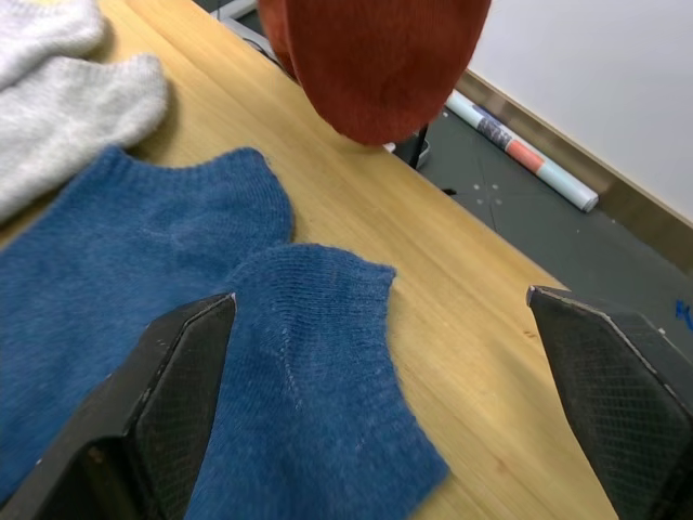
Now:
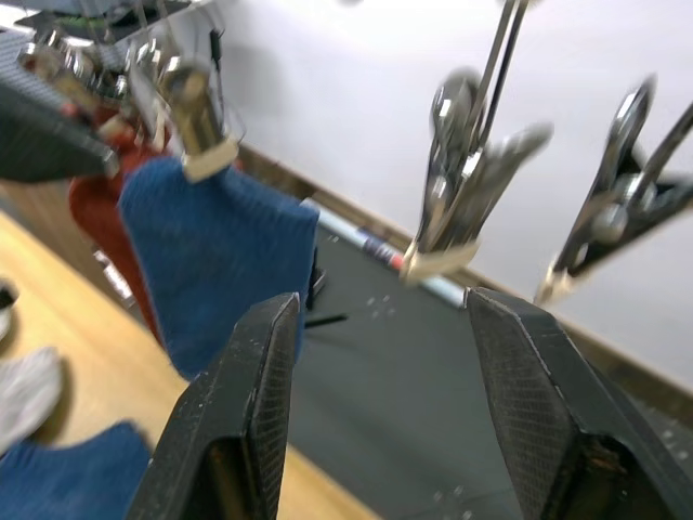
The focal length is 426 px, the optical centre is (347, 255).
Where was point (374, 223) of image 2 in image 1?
[491, 97]
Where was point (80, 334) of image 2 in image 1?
[191, 57]
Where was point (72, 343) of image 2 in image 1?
[180, 66]
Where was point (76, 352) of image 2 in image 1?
[184, 75]
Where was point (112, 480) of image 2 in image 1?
[234, 213]
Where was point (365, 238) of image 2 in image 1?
[481, 116]
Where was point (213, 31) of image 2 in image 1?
out of view
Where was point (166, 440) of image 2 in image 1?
on the gripper
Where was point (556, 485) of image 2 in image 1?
on the gripper
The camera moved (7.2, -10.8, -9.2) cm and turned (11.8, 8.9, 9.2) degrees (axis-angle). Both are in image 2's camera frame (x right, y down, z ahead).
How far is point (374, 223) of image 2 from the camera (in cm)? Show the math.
Same point in image 1: (491, 97)
Lens distortion: small
Without the rotation = (491, 97) rotated by (-11.8, -8.9, -9.2) degrees = (397, 181)
Parallax in y = 181 - 223 = -42 px
Pixels from centre = 181 - 255 = -74 px
Depth = (focal length * move down - pixels from centre * move ahead) / parallax = (426 * (-10.8) - (-74) * (-9.2)) / (-42) = (-4600.8 - 680.8) / (-42) = -5281.6 / (-42) = 125.8 cm
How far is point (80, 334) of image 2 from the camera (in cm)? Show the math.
Same point in image 1: (191, 57)
Lens distortion: small
Without the rotation = (191, 57) rotated by (-11.8, -8.9, -9.2) degrees = (101, 177)
Parallax in y = 177 - 334 = -157 px
Pixels from centre = 177 - 255 = -78 px
Depth = (focal length * move down - pixels from centre * move ahead) / parallax = (426 * (-10.8) - (-78) * (-9.2)) / (-157) = (-4600.8 - 717.6) / (-157) = -5318.4 / (-157) = 33.9 cm
